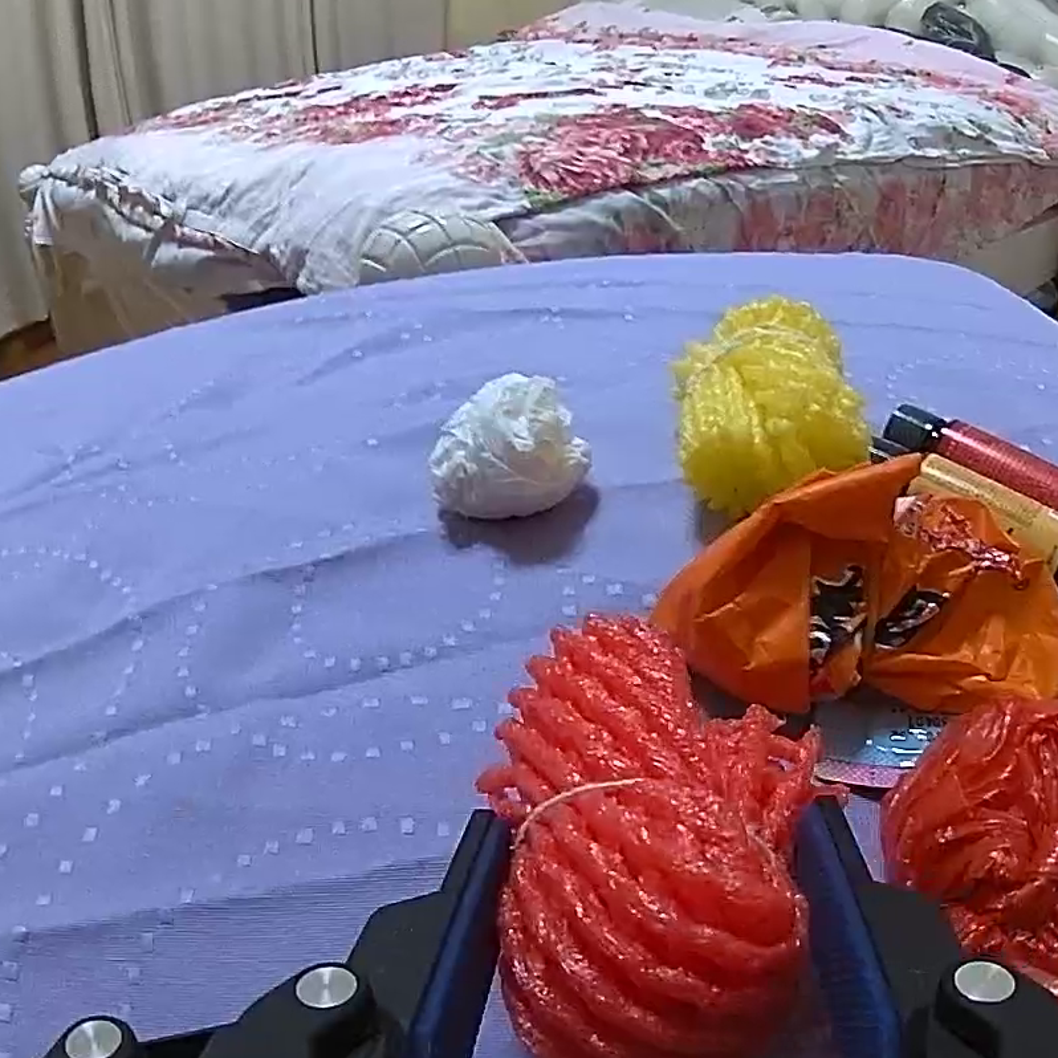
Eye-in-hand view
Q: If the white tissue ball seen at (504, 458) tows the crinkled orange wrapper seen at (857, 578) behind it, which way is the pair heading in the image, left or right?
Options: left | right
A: left
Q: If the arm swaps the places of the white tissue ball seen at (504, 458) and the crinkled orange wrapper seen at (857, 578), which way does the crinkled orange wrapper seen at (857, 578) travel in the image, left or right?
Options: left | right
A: left
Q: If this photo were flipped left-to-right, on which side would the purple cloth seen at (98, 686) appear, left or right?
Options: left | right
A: right
